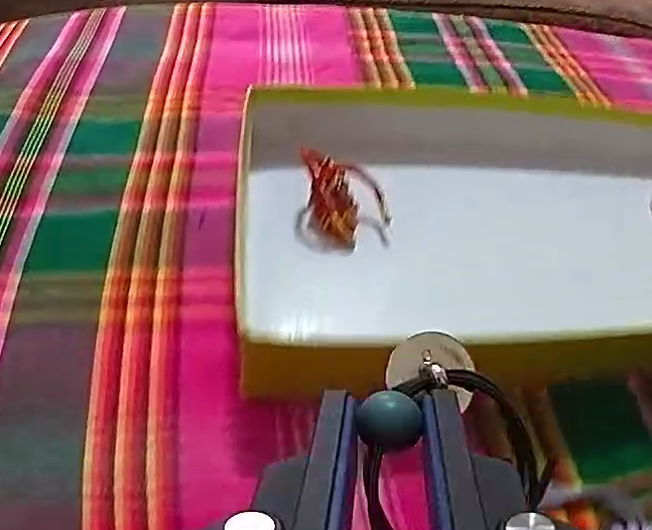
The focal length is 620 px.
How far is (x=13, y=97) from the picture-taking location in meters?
0.311

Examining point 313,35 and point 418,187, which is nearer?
point 418,187

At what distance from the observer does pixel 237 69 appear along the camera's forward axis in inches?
14.18

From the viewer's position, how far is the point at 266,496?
89 millimetres

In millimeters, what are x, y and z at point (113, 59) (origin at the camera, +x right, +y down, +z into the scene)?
(-135, -126, 358)

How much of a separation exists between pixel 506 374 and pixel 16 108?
0.282 m

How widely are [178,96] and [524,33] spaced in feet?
0.913

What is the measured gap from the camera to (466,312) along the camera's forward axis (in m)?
0.234

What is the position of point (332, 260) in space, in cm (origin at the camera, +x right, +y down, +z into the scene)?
(0.2, -0.2, 24.8)

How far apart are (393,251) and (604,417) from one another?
0.353 ft

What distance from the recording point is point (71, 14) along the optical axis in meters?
0.396

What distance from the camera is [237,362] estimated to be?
211 mm

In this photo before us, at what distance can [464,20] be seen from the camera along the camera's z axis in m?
0.445

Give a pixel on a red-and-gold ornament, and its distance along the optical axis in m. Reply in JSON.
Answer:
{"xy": [336, 200], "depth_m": 0.257}

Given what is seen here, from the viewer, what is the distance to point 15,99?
0.310 m

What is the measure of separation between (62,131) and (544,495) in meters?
0.278

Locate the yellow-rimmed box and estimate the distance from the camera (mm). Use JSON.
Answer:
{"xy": [535, 241], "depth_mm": 266}

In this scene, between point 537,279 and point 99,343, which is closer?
point 99,343

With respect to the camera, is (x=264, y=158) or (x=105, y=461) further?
(x=264, y=158)

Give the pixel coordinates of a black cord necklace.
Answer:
(390,420)
